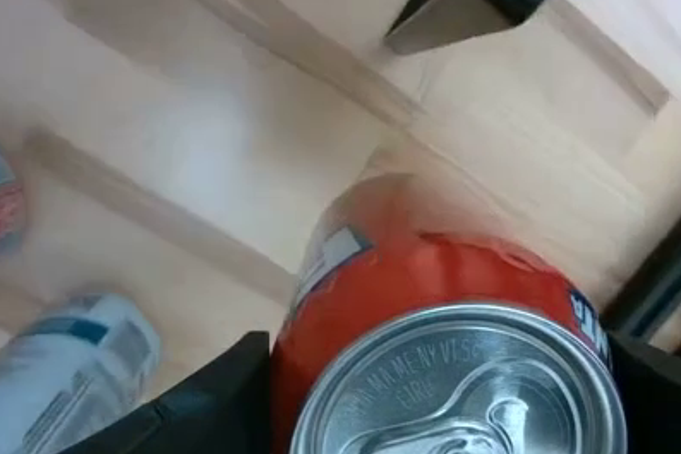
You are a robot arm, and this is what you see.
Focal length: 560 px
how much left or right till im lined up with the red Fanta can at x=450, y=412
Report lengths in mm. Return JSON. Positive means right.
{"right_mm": -4}
